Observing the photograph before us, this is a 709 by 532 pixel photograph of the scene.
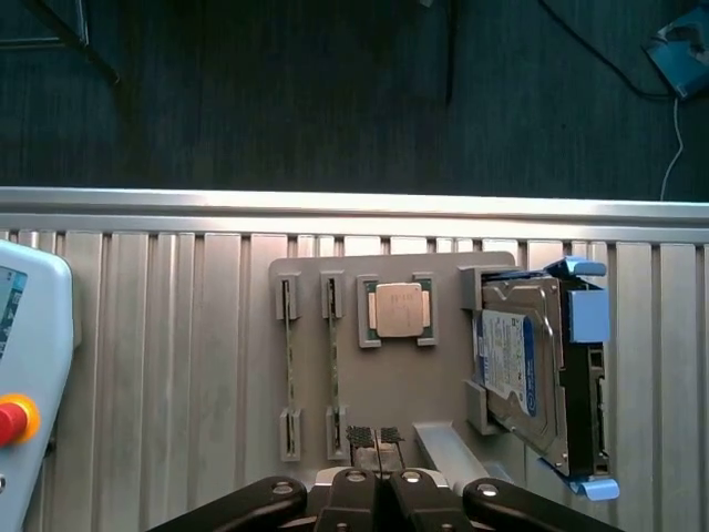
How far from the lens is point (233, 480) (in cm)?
36.3

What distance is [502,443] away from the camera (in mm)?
364

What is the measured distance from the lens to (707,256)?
385mm

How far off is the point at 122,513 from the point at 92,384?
0.364ft

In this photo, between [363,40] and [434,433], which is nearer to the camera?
[434,433]

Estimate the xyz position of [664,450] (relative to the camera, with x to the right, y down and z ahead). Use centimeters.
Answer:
(27.1, 15.7, 37.6)

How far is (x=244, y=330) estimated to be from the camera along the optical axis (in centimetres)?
37.3

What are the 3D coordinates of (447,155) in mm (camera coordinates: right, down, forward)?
(267, -331, 1248)

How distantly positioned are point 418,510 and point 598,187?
139.7cm

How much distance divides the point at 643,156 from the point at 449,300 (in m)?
1.251

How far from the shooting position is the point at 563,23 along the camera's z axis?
129.9 cm

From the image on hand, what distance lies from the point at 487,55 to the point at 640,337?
114.3 centimetres

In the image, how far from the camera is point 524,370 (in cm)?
26.2

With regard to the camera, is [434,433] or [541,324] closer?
[541,324]

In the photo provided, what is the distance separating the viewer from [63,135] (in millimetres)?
1209

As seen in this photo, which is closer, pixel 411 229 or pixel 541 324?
pixel 541 324

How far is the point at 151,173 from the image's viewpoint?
3.967 feet
